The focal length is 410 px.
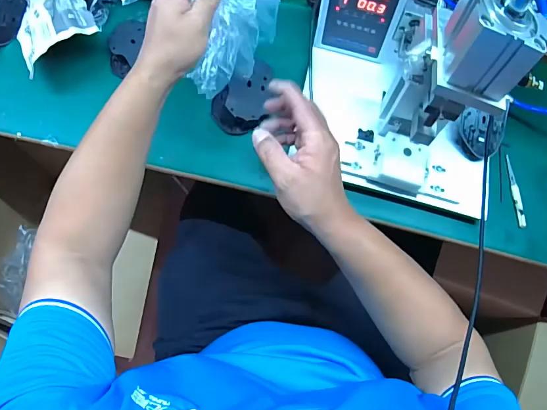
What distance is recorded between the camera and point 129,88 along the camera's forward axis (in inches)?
15.39

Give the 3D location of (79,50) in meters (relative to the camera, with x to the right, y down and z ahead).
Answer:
(-0.327, -0.270, 0.603)

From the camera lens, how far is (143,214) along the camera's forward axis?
38.23 inches

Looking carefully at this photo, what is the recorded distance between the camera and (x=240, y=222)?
2.375 feet

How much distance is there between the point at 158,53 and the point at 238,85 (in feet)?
0.625

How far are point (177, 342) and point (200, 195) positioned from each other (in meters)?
0.281

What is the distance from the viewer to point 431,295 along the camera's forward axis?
0.414 metres

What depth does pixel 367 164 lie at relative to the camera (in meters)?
0.522

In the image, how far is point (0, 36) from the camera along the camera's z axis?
1.960 ft

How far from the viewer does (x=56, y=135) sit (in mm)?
565

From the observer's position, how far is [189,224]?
75.1cm

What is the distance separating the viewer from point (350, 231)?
41.1 cm

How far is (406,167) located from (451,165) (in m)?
0.092

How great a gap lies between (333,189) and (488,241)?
30.8cm

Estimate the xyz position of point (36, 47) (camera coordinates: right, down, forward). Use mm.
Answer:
(-365, -252, 520)

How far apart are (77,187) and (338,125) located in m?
0.366

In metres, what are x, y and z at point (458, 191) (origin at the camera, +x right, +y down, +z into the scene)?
(0.262, -0.018, 0.528)

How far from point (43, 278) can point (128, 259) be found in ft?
1.648
